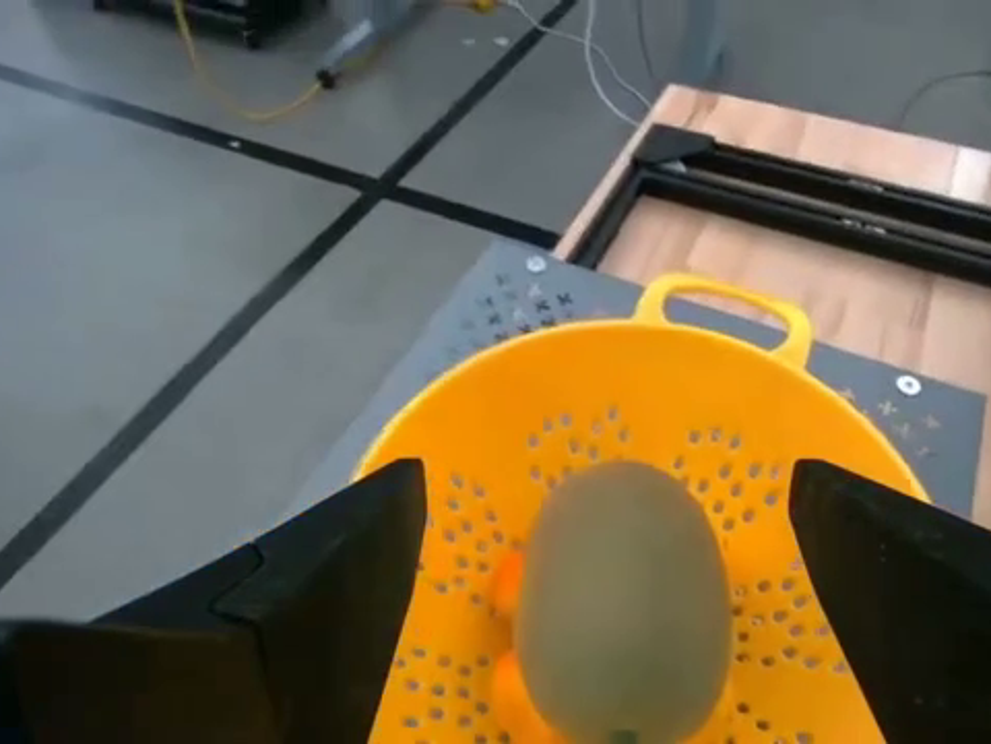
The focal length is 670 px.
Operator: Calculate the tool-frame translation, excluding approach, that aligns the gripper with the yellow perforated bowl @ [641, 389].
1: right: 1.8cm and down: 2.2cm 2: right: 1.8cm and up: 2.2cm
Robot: 1
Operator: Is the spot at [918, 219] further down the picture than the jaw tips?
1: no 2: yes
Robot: 1
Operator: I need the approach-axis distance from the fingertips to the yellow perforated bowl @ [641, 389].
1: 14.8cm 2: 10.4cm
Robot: 2
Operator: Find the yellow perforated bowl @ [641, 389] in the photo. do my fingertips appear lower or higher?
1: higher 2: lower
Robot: 2
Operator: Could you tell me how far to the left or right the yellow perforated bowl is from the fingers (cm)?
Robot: Right: 1.8cm
